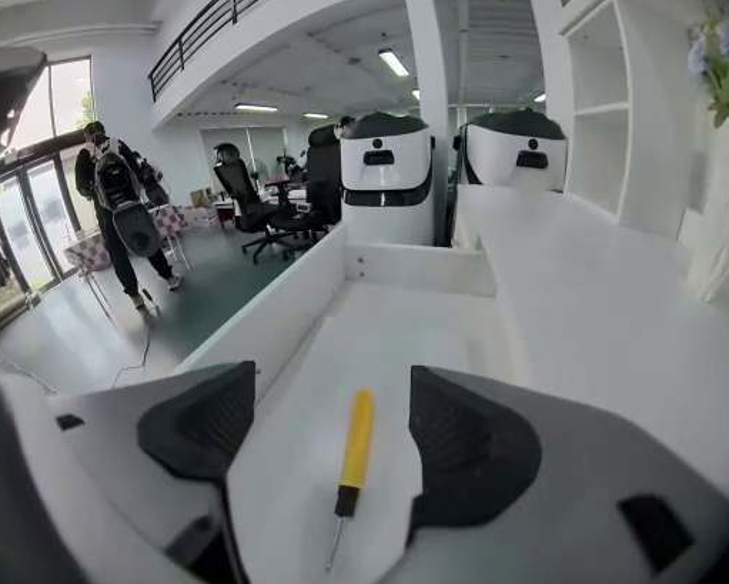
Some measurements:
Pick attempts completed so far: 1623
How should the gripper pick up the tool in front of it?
Close the fingers around the sides of the yellow handle and keep clear of the thin metal tip.

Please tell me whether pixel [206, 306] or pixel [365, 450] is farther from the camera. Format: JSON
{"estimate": "pixel [206, 306]"}

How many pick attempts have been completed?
1623 pick attempts

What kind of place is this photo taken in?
It is an indoor office or workshop space with white walls and desk chairs.

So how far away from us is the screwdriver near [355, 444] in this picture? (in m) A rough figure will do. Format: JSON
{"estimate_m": 0.18}

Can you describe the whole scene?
A gripper with dark finger pads is held over an open white drawer that has a yellow-handled tool lying in it. White furniture with shelves stands to the right, and two white machines with dark tops are visible beyond the drawer. In the background, a person stands near glass doors, with black office chairs close by.

